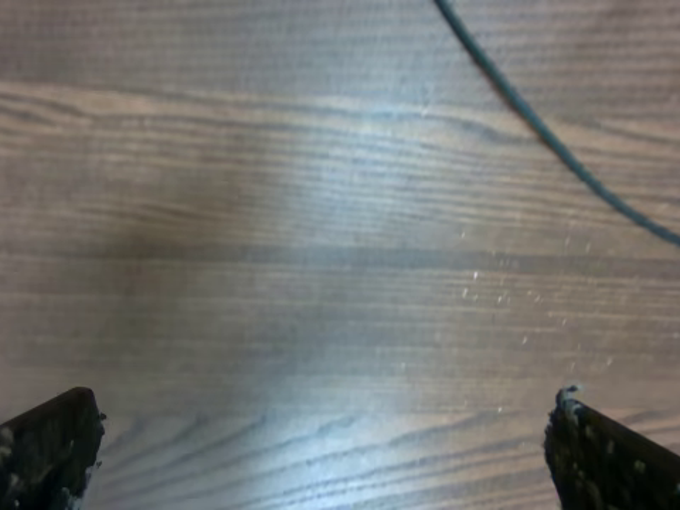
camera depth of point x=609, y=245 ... 254 mm
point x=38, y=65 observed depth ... 203 mm
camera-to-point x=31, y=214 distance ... 212 mm
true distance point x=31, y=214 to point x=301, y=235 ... 127 mm
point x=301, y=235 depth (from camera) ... 230 mm
